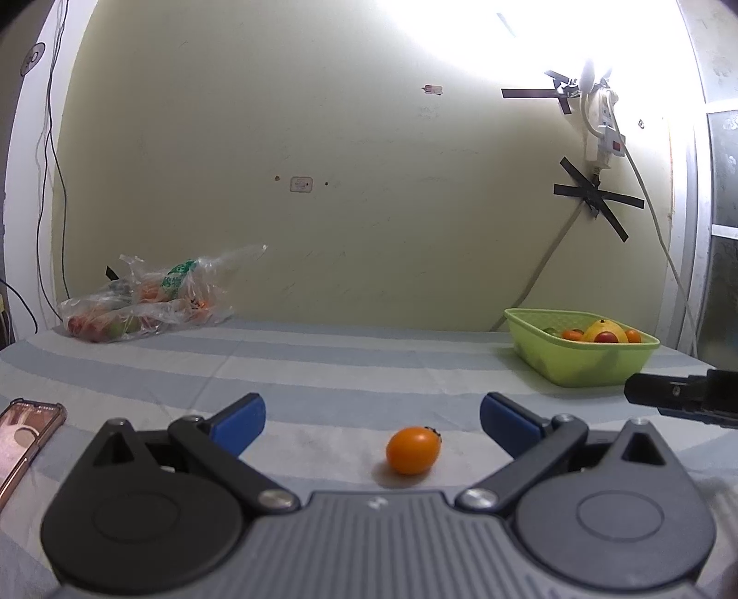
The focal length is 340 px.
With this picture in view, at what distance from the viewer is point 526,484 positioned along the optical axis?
0.208 ft

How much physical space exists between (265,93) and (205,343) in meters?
0.40

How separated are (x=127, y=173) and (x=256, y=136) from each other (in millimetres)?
260

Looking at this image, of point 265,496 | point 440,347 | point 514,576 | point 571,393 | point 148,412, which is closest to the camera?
point 514,576

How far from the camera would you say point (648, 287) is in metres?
0.55

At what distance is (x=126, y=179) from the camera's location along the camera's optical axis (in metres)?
0.46

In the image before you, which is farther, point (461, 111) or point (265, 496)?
point (461, 111)

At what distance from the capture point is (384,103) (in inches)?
18.06

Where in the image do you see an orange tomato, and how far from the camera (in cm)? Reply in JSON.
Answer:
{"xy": [413, 449], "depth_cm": 18.9}

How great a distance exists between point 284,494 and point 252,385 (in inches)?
10.01

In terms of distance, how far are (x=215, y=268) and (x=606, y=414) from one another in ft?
1.80

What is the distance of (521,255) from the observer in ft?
1.74

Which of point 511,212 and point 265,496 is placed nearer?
point 265,496

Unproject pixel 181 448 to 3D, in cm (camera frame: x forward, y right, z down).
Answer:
(7.5, -5.1, 3.4)

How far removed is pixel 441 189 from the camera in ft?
1.63

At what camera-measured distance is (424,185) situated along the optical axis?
0.49 m

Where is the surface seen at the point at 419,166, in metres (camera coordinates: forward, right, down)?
(0.487, 0.064, -0.230)

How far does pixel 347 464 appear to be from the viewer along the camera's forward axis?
0.20m
